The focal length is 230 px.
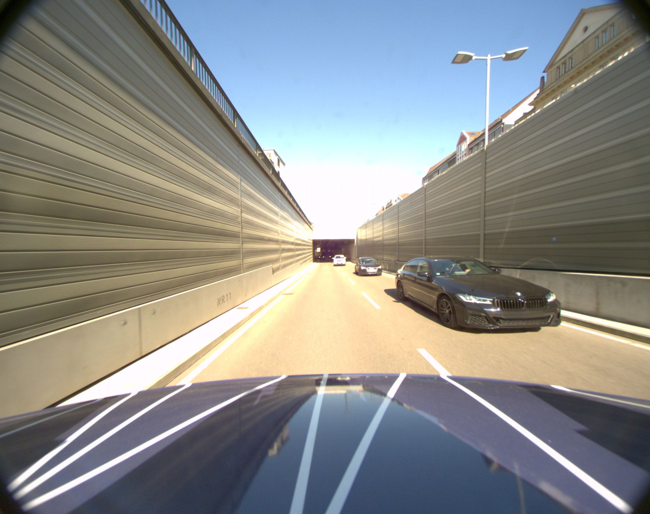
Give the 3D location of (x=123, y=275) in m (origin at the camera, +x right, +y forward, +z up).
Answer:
(-2.74, 3.09, -0.21)

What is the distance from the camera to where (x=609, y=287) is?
4.39 metres

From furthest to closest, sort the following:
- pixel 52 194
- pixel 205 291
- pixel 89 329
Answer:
1. pixel 205 291
2. pixel 89 329
3. pixel 52 194

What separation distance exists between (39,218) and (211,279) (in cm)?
333

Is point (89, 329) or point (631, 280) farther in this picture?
point (631, 280)

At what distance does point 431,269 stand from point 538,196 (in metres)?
3.49

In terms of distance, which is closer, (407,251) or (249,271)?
(249,271)

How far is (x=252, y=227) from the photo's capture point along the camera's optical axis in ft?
27.8

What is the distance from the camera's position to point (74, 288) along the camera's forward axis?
2493mm

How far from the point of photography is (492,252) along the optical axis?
775 centimetres

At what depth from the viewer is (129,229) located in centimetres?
319

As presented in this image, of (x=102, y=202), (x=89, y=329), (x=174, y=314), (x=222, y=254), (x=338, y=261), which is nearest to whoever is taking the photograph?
(x=89, y=329)

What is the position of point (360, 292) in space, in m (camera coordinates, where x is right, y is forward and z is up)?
(1.56, 10.45, -1.52)

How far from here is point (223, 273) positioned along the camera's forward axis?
6037mm

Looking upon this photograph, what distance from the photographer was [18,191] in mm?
2035

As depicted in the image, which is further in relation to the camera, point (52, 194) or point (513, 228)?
point (513, 228)

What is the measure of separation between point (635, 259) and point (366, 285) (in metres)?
9.46

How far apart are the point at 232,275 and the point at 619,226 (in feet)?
28.4

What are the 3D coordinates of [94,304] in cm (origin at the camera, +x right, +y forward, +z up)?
(-273, 270, -53)

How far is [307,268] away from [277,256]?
17316 mm

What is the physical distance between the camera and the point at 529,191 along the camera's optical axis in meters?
6.26

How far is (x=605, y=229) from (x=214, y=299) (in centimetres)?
844

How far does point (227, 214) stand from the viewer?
634 cm
